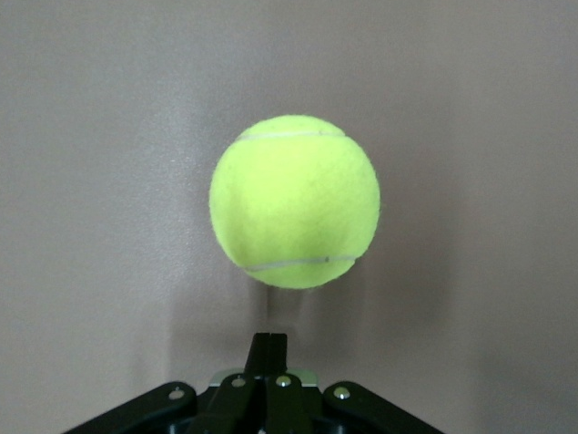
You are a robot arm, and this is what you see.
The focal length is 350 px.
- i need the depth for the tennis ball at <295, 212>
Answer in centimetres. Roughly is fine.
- About 11 centimetres.
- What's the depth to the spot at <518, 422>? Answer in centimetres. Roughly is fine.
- 17 centimetres or so.
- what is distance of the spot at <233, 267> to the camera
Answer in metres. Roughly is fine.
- The camera is 0.16 metres from the spot at <233, 267>.
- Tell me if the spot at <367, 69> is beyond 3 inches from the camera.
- yes
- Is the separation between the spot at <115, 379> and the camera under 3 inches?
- no
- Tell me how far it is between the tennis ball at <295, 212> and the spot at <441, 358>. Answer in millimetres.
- Close to 114 millimetres.
